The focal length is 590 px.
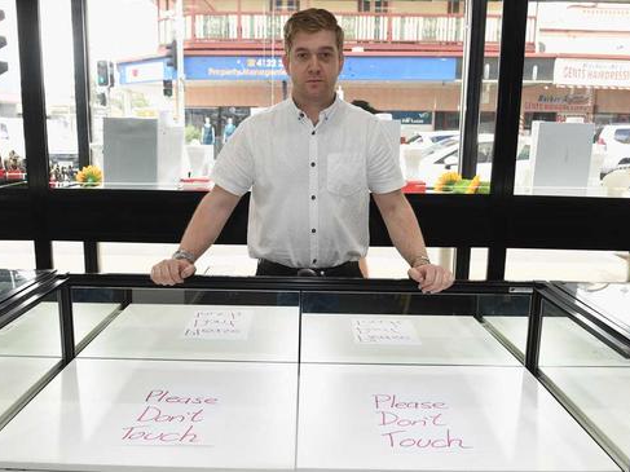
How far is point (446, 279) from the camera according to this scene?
1254mm

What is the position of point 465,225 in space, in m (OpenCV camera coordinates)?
(0.63, -0.04, 2.51)

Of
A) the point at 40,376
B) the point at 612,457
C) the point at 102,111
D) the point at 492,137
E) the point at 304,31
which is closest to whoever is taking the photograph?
the point at 612,457

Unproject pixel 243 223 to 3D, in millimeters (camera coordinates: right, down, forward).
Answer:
(-298, -54, 2479)

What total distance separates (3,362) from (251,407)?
17.3 inches

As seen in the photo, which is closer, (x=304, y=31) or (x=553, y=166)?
(x=304, y=31)

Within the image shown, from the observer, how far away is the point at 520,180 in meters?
2.72

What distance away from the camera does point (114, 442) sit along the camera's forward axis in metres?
0.90

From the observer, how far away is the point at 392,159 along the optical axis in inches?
72.0

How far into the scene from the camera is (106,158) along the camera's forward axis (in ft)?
8.55

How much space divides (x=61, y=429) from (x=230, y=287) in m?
0.45

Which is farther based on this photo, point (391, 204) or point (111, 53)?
point (111, 53)

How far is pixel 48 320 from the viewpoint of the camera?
117 cm

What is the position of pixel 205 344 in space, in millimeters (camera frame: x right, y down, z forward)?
(-239, 236, 1284)

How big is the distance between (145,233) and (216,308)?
122cm

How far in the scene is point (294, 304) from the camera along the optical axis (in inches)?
54.6

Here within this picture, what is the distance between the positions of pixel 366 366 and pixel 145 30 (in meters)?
2.71

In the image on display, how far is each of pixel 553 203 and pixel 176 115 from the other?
1.87 m

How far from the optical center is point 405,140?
290 cm

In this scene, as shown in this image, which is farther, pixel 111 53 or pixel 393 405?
pixel 111 53

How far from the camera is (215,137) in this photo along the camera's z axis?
311 cm

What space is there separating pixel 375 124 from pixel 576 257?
2539mm

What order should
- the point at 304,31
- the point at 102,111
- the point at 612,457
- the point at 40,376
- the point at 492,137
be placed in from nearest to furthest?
the point at 612,457 → the point at 40,376 → the point at 304,31 → the point at 492,137 → the point at 102,111
